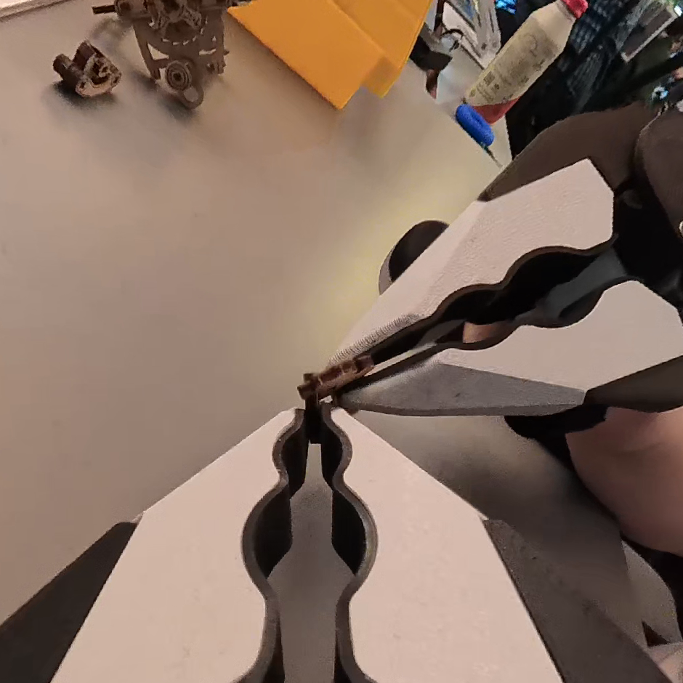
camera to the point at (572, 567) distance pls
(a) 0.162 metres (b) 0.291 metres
(b) 0.291 metres
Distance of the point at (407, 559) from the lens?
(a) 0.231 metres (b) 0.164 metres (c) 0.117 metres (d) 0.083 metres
(d) 0.083 metres
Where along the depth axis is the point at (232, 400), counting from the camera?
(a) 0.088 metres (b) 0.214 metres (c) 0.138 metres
(b) 0.214 metres
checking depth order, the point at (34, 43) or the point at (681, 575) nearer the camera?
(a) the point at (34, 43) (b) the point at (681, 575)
(a) the point at (34, 43)
